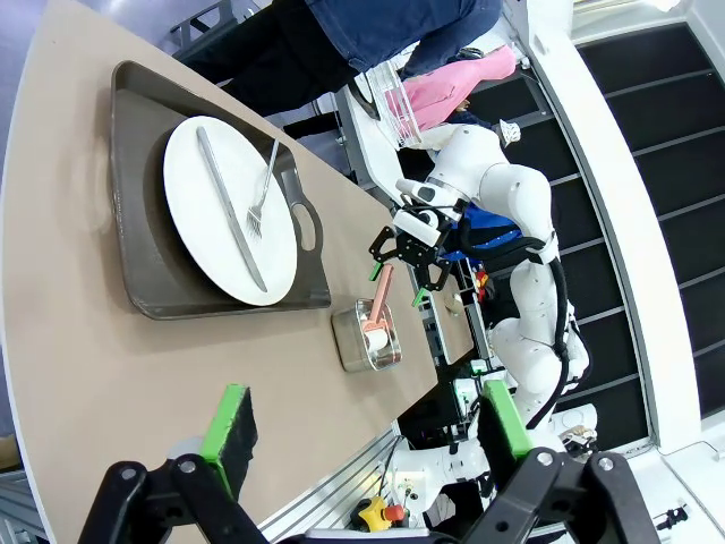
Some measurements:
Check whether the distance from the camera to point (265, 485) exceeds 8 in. Yes
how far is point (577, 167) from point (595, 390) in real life 2738 mm
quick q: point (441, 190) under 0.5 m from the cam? No
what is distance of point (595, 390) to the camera 4286 mm
